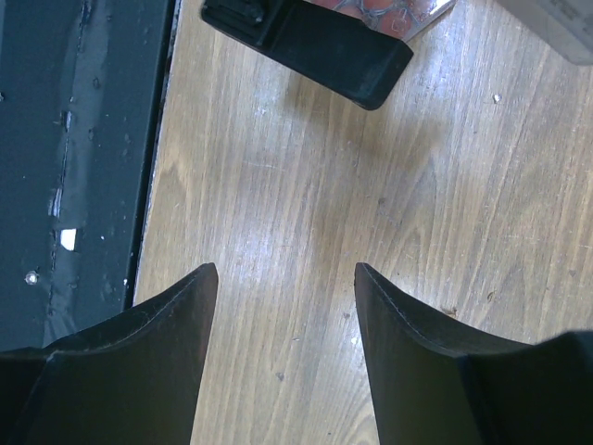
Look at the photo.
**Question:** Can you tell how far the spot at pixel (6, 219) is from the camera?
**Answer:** about 27.8 centimetres

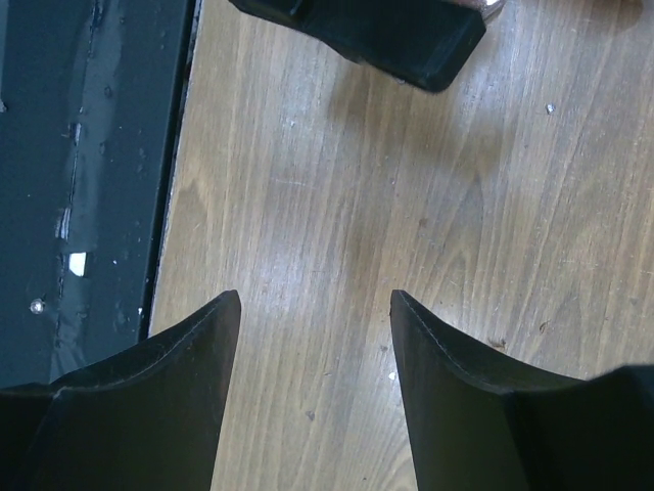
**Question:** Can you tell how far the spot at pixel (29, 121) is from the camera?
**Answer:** about 26.9 centimetres

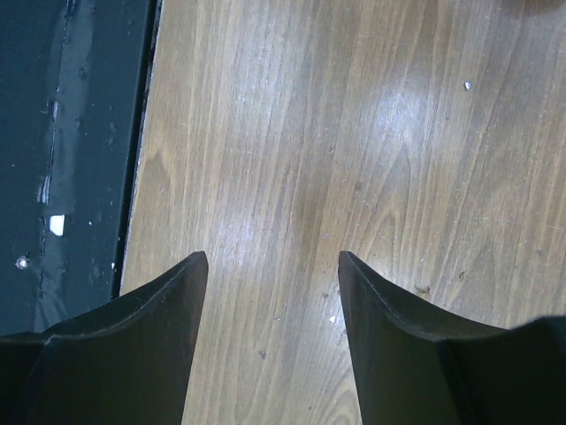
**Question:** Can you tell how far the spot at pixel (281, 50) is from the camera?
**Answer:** about 23.3 centimetres

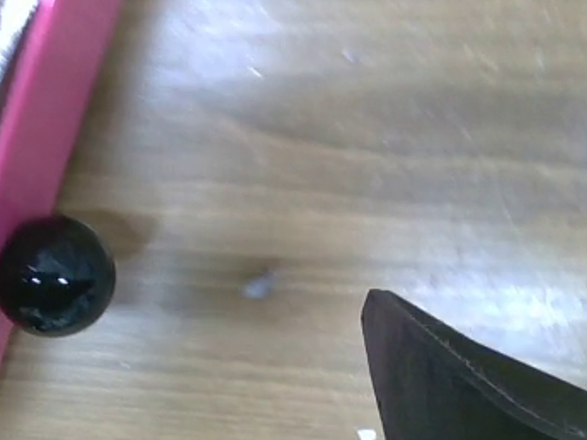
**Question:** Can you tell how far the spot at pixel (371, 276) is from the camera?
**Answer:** about 19.9 centimetres

